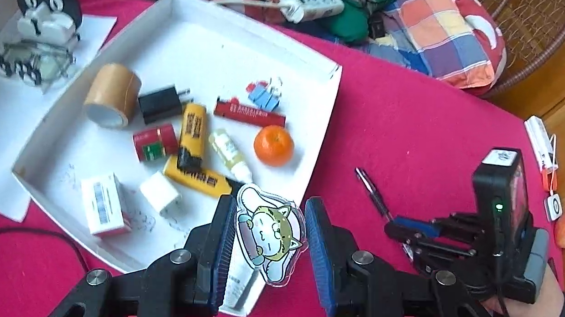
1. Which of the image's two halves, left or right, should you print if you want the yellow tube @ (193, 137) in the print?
Left
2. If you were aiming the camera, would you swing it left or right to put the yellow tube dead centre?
Left
